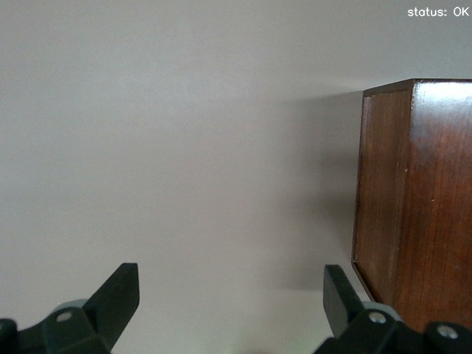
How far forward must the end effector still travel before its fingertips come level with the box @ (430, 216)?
236 mm
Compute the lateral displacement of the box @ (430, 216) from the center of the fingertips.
241 mm to the right
